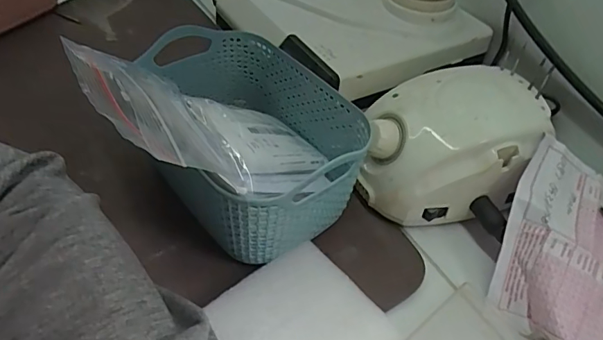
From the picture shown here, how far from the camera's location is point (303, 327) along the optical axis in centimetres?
27.7

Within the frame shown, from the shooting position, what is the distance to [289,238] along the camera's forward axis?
0.982 feet

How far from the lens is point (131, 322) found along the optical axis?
0.22 meters

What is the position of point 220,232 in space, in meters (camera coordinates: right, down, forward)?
(-0.053, 0.041, 0.302)

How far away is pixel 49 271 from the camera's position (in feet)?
0.72

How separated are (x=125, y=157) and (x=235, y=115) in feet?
0.37

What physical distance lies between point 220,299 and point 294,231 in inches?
2.44

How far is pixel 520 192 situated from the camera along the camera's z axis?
0.32 meters

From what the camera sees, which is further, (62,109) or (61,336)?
(62,109)

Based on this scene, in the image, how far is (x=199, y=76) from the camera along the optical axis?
37.9 cm

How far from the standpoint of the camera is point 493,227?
33.2 cm

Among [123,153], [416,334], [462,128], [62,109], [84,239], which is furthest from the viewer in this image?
[62,109]

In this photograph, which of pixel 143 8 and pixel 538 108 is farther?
pixel 143 8

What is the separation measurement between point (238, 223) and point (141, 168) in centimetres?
13.1

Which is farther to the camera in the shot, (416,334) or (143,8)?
(143,8)

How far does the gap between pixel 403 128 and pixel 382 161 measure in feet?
0.10

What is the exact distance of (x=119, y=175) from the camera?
368 millimetres

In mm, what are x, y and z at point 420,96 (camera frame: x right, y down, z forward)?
(88, -54, 343)

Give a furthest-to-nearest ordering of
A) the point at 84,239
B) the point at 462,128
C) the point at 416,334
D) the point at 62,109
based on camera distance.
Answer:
the point at 62,109
the point at 462,128
the point at 416,334
the point at 84,239

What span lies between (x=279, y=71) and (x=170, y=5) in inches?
11.89

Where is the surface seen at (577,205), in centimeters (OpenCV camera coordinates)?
(19.2, 2.4, 32.3)

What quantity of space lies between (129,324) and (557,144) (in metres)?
0.31

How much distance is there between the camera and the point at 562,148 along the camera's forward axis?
33.8 centimetres
